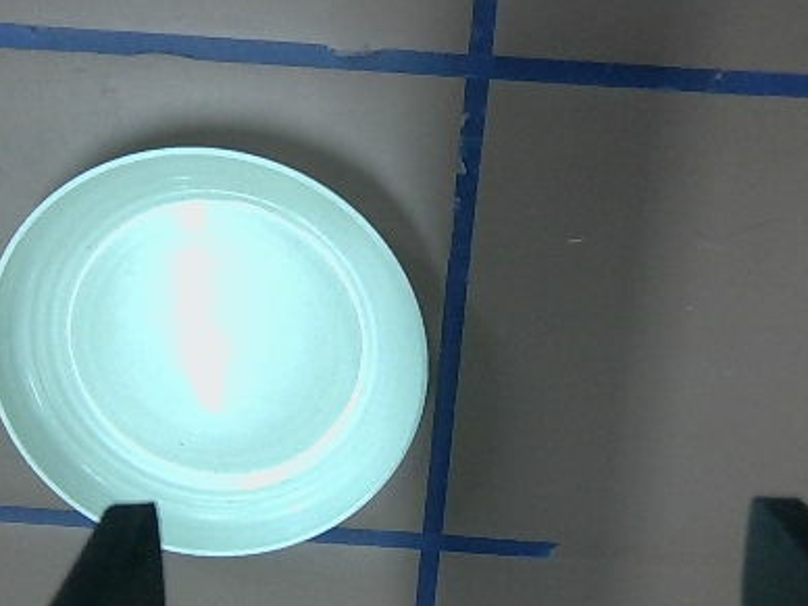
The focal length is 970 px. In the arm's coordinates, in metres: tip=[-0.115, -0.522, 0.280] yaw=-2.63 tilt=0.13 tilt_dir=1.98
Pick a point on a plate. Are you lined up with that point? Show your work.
Plate: at (205, 332)
Going straight down, the gripper lands at: (429, 173)
Error right in the image ≈ -0.103 m
Error up in the image ≈ -0.071 m
Image right, in the arm's axes = (cos(yaw), sin(yaw)) = (cos(-2.63), sin(-2.63)) = (-0.872, -0.490)
Image up, in the arm's axes = (-sin(yaw), cos(yaw)) = (0.490, -0.872)
Move = error right × image right + error up × image up = -0.103 × (-0.872, -0.490) + (-0.071) × (0.490, -0.872) = (0.055, 0.112) m
Target = tip + move = (-0.115, -0.522) + (0.055, 0.112) = (-0.060, -0.410) m
Length of the move = √(0.055² + 0.112²) = 0.125 m
Lined up (within 0.02 m)? 0.125 ≥ 0.02, so no
